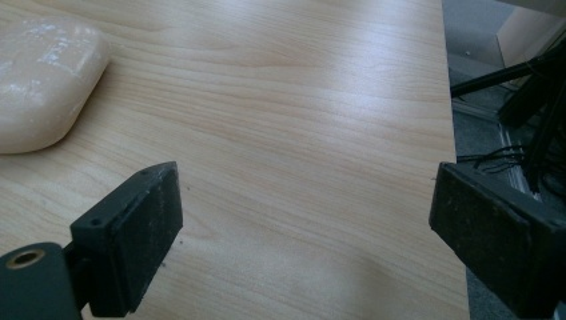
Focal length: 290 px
Depth reading at the point at <250, 207>? 4.9 in
Guess how far the point at <162, 91> is from the lens. 6.5 in
Estimate the camera's range to the point at <38, 204>. 4.6 in
The point at <250, 207> and the point at <26, 27>: distance? 5.7 in
Work out how far the point at <216, 63> is from the camera's viewpoint. 7.4 in
Depth reading at the point at <263, 295>? 4.1 in
From the camera's viewpoint, is the point at <26, 27> closer in than the point at <495, 106>? Answer yes or no. yes
How long would a straight line from the point at <162, 91> to the point at <495, 106> be? 60.5 in
